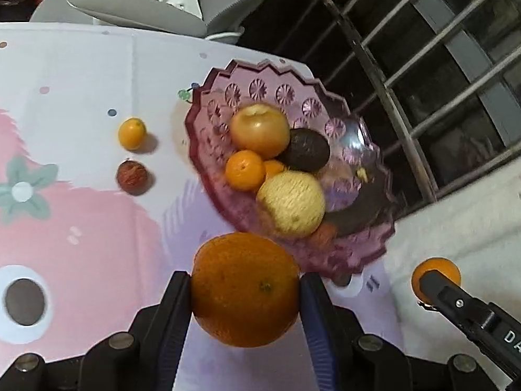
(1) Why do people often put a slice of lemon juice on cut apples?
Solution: The acid in lemon juice slows down the browning of the cut flesh.
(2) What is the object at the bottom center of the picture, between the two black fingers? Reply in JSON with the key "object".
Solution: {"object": "orange fruit"}
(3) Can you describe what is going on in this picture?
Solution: A black gripper holds a round fruit above a table with a colorful flower-patterned cover, near a scallop-edged dish of assorted fruit and a metal grille.
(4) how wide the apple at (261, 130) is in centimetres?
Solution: Something like 6.7 cm.
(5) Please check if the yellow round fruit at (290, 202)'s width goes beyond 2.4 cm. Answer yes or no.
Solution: Yes
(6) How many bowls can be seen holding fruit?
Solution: Just one
